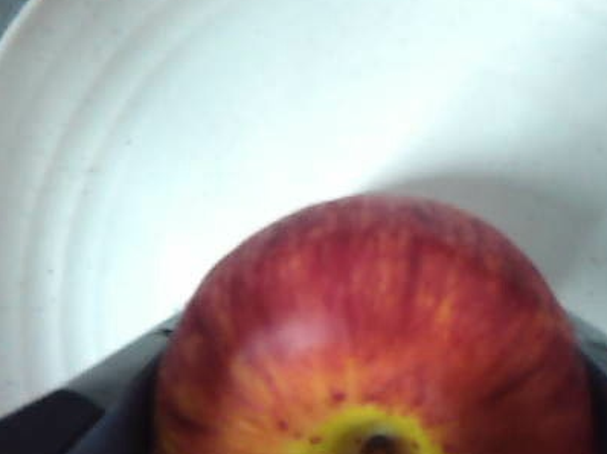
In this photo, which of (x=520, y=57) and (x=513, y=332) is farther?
(x=520, y=57)

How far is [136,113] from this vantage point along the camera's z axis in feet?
0.504

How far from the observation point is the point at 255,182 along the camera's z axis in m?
0.153

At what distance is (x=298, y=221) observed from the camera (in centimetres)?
9.7

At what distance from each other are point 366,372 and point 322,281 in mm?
12

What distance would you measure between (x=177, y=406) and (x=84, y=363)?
0.242 ft

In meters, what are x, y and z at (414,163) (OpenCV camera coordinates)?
(0.024, -0.014, 0.145)

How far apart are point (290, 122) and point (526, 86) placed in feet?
0.167

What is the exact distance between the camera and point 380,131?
0.480 feet

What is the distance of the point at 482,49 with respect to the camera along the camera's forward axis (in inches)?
5.48

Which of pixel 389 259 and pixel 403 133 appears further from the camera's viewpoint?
pixel 403 133

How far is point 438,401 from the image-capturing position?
8.4 cm

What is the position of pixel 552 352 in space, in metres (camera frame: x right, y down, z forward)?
(0.032, 0.016, 0.088)

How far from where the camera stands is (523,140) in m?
0.139

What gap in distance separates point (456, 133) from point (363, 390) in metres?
0.075

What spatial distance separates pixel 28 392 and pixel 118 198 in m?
0.045

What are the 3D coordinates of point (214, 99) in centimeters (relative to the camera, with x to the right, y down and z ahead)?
(-1.9, -2.8, 15.3)

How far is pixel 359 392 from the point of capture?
0.084 m

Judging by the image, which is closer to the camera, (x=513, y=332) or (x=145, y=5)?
(x=513, y=332)

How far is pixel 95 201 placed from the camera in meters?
0.155

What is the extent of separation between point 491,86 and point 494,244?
0.057m
